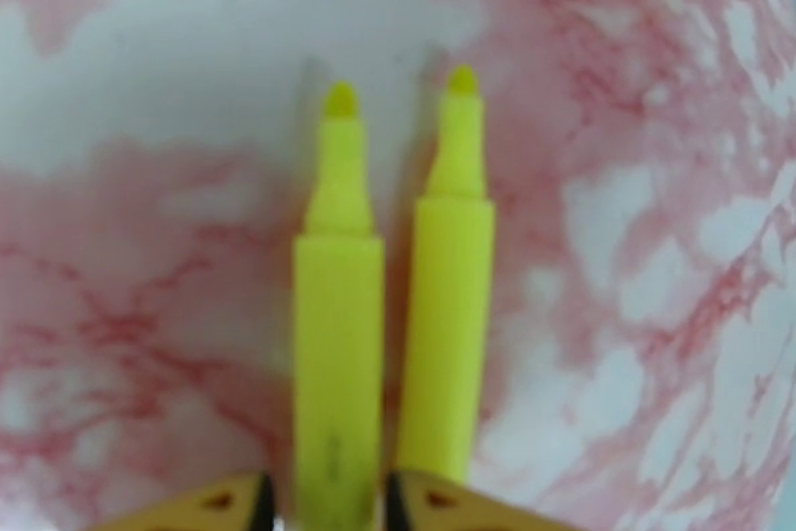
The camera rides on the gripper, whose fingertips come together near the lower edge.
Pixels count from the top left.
the yellow marker at x=337, y=250 left-right offset from the fingertips - Left 0.2 centimetres
end effector advance needed to reach the yellow marker at x=337, y=250 - 1.8 centimetres
